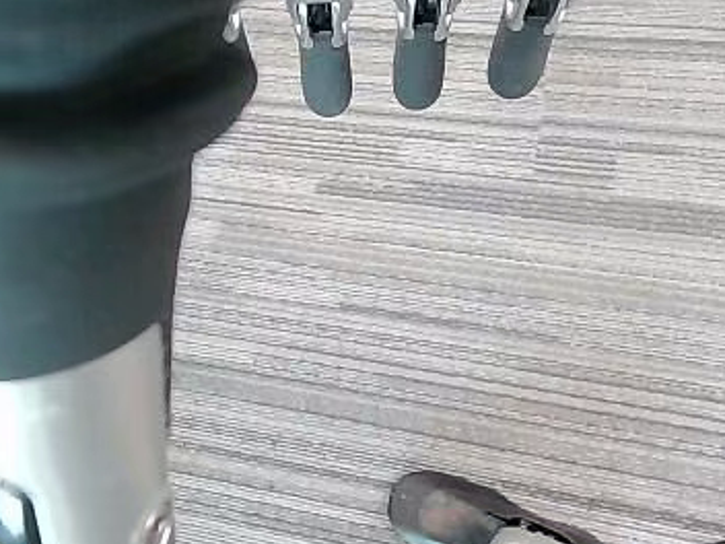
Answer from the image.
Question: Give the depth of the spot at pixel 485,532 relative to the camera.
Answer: 54.8 centimetres from the camera.

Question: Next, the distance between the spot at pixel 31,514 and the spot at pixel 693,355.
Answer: About 66.5 centimetres, straight-line.

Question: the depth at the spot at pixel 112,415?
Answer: 6.8 centimetres.

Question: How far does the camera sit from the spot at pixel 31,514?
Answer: It's 6.9 centimetres away.

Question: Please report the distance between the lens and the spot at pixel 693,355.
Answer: Roughly 63.9 centimetres from the viewpoint.

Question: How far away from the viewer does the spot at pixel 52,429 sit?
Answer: Depth: 6.5 centimetres.

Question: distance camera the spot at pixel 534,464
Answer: Roughly 61.5 centimetres.

